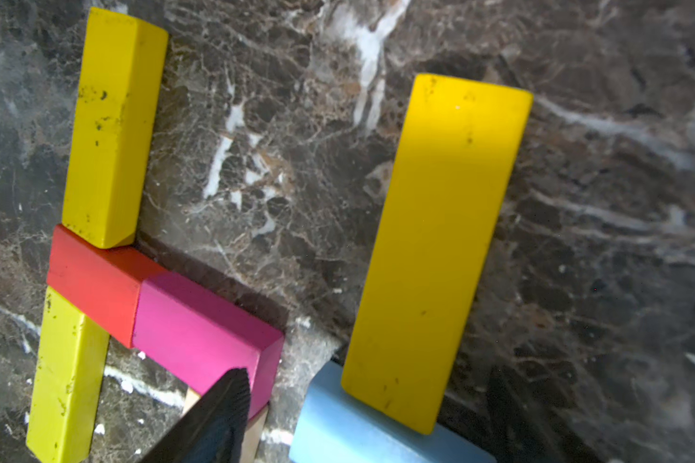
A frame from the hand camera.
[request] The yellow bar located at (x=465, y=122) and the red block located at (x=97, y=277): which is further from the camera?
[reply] red block
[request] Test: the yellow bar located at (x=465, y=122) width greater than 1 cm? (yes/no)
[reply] yes
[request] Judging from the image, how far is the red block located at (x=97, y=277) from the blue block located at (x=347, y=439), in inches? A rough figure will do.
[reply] 5
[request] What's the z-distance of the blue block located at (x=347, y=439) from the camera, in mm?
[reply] 99
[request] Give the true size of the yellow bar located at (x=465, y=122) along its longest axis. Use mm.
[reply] 90
